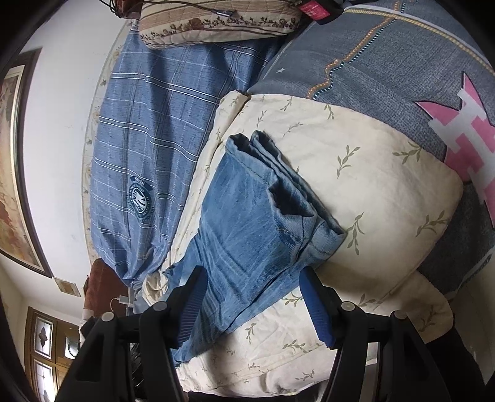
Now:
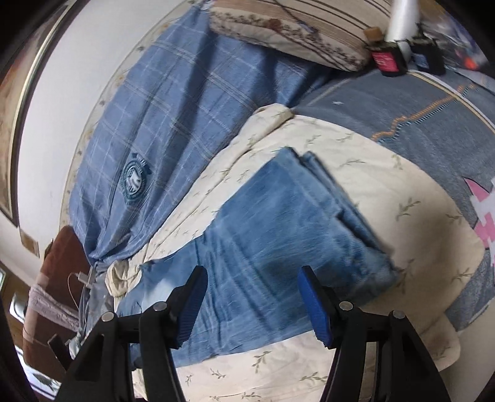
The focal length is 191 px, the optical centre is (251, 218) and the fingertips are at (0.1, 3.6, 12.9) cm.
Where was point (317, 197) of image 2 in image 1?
[259, 175]
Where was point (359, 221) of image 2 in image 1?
[296, 187]
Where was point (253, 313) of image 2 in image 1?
[232, 290]
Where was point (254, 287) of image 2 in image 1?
[230, 268]
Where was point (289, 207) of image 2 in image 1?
[244, 189]
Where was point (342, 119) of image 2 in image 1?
[284, 86]
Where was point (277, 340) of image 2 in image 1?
[257, 312]
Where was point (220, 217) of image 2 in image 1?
[203, 213]
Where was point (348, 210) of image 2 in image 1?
[285, 178]
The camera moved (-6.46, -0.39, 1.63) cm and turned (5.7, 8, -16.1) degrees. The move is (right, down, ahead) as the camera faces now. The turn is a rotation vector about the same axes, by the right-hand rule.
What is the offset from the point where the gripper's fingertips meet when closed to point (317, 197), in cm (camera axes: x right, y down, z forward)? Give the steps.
In image 1: (259, 175)
Lens distortion: small
Without the rotation = (259, 175) rotated by (-5.7, -8, 16.1) degrees = (242, 195)
Parallax in x = 242 - 317 = -75 px
Pixels from centre = 242 - 251 = -9 px
Depth = (focal length * move right - pixels from centre * move ahead) / parallax = (191 * (-6.46) - (-9) * 1.63) / (-75) = (-1233.86 - (-14.67)) / (-75) = -1219.19 / (-75) = 16.3 cm
Right of the camera: about 5.9 cm
Down from the camera: about -1.8 cm
Offset = (right, down, depth) - fingertips = (5.9, -1.8, 16.3) - (0.1, 3.6, 12.9) = (5.8, -5.4, 3.4) cm
Between the fingers? no
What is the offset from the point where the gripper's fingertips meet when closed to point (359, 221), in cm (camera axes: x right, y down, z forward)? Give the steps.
In image 1: (296, 187)
Lens distortion: too large to triangulate
Estimated depth: about 12.6 cm
Right of the camera: about 8.1 cm
Down from the camera: about 0.3 cm
Offset = (right, down, depth) - fingertips = (8.1, 0.3, 12.6) - (0.1, 3.6, 12.9) = (8.0, -3.3, -0.3) cm
Between the fingers? no
